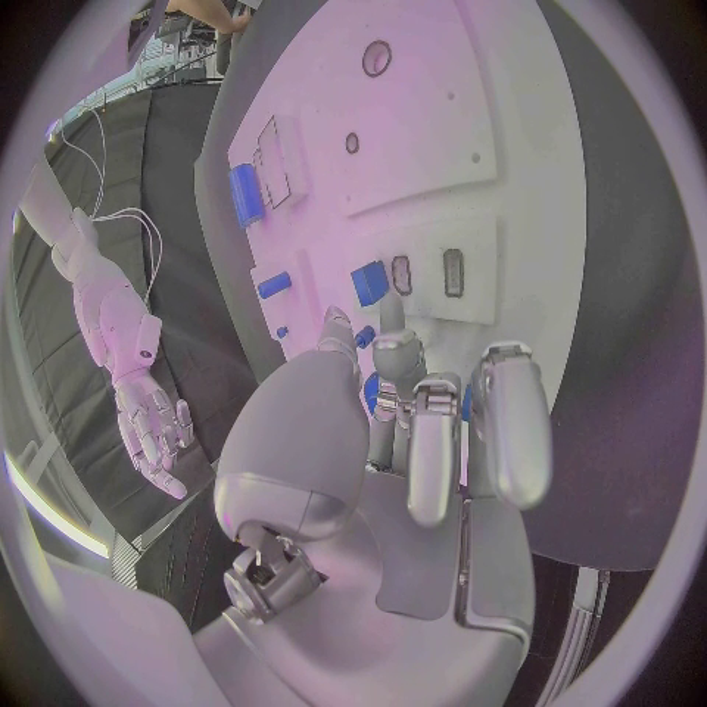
Input: what's the real distance the spot at x=220, y=363 to the spot at x=382, y=137
Use inches. Round it. Answer in JSON.
Output: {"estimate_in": 49}
Input: Which one's further back, the spot at x=245, y=230 or the spot at x=366, y=349? Answer in JSON.
Output: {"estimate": "spot at x=245, y=230"}
Input: what is distance of the spot at x=214, y=464 to the camera
Use inches. Round it. Answer in JSON.
Output: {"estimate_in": 42}
Input: Which has more distance from the camera: the spot at x=220, y=363 or the spot at x=382, y=137? Answer in JSON.
Output: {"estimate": "spot at x=220, y=363"}
Input: Tell me if the spot at x=477, y=209 is nearer to the camera than 2 inches. Answer in JSON.
Output: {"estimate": false}
Input: What's the distance to the spot at x=348, y=156 from the camera position in inches? Round it. Answer in JSON.
Output: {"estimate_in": 5}
Input: How far is the spot at x=348, y=156 to the spot at x=245, y=230 in inches? Round it. Answer in JSON.
Output: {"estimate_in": 10}
